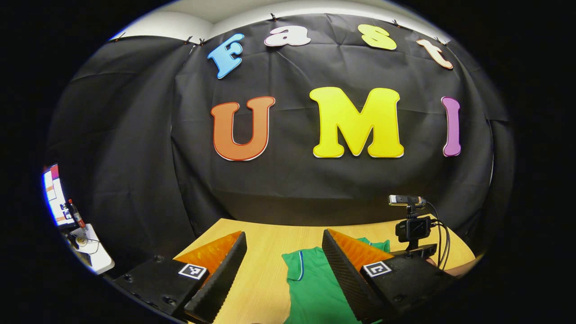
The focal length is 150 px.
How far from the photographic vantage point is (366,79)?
0.389m

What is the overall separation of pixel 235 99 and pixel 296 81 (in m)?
0.271

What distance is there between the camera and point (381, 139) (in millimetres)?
412

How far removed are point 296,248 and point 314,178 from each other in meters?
0.290

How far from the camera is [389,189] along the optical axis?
0.436m

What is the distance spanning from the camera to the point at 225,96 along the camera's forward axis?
545 mm

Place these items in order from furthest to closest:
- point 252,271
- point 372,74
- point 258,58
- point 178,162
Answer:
point 178,162 > point 258,58 > point 372,74 > point 252,271

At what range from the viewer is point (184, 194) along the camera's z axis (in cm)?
61.2

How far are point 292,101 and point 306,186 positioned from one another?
14.00 inches

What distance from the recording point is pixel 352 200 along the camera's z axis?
0.475 meters

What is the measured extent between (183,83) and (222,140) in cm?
50.5

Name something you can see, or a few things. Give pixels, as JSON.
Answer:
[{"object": "lit screen", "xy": [53, 193]}, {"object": "shirt", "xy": [315, 288]}]

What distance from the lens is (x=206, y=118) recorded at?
0.567 meters

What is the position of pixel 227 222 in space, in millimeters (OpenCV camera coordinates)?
(-274, 297, 567)

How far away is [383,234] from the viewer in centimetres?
40.9

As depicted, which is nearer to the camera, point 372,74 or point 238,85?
point 372,74

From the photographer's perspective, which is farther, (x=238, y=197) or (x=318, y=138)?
(x=238, y=197)

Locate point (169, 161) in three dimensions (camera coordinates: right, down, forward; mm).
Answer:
(-605, -17, 562)
